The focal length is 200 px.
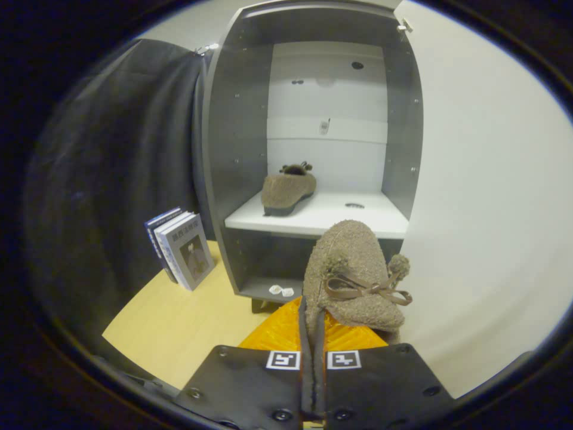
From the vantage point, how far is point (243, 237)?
0.456 m

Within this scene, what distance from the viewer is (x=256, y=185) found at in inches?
19.84

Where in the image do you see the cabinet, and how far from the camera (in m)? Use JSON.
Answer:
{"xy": [226, 149], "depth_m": 0.335}

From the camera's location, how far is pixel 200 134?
2.653 feet

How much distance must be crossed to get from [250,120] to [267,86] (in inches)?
6.88

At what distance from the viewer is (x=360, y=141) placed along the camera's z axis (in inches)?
18.88

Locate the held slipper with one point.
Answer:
(353,278)

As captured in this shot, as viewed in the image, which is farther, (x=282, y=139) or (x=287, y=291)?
(x=282, y=139)

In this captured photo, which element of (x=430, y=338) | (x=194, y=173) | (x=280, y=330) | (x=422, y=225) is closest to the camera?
(x=280, y=330)

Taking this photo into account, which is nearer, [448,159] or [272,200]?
[448,159]

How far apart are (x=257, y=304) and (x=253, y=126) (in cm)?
54.1

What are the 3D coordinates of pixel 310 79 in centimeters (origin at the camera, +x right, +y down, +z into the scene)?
(4.9, -45.2, 43.1)

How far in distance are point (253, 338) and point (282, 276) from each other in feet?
1.318

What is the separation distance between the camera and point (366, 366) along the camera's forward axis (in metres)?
0.049

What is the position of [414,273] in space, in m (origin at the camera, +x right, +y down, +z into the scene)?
(0.201, 0.108, 0.250)

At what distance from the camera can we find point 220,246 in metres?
0.368

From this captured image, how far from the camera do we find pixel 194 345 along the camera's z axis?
365mm

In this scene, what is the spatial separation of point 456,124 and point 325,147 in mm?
395

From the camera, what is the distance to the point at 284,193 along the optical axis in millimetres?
339
